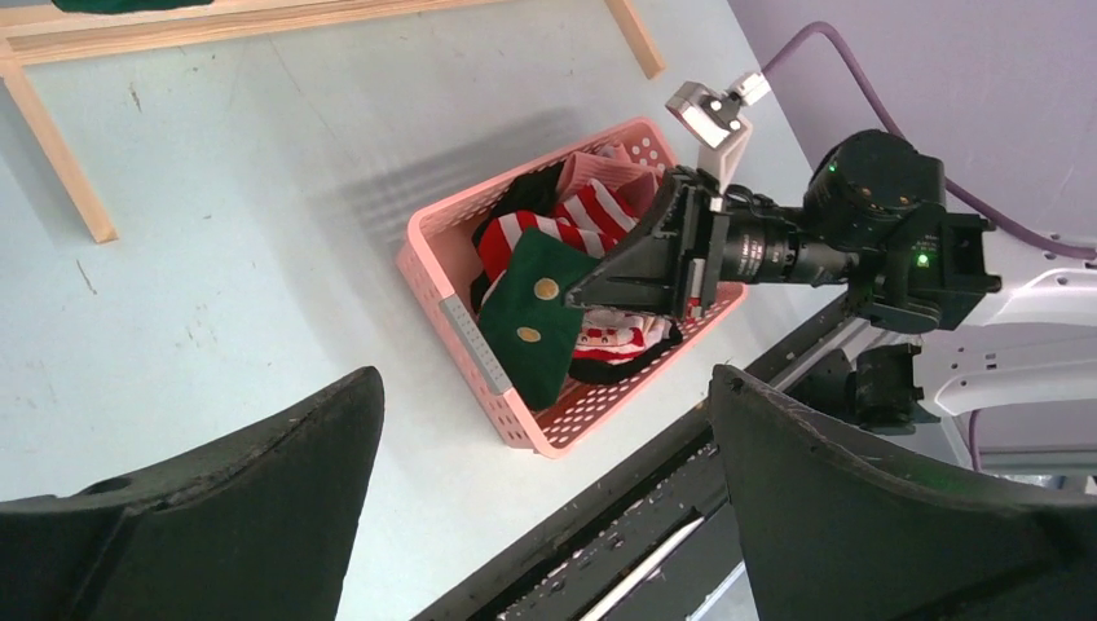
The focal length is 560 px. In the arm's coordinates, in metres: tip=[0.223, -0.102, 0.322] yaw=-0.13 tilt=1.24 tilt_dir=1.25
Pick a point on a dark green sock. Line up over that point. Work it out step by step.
Dark green sock: pixel (531, 326)
Going straight down, the gripper lands at: (347, 450)
Offset right in the picture ≈ 0.122 m
Offset up in the picture ≈ 0.097 m
Picture right, in the arm's axes = (cos(yaw), sin(yaw)) = (cos(-0.13), sin(-0.13)) = (0.992, -0.130)
Picture up, in the arm's axes = (-sin(yaw), cos(yaw)) = (0.130, 0.992)
Move = offset right * picture right + offset up * picture up = 0.122 * (0.992, -0.130) + 0.097 * (0.130, 0.992) = (0.134, 0.080) m
New position = tip + move = (0.223, -0.102) + (0.134, 0.080) = (0.357, -0.022) m
Length of the move = sqrt(0.134^2 + 0.080^2) = 0.156 m
Lined up before the move (within 0.02 m)? 0.156 >= 0.02, so no
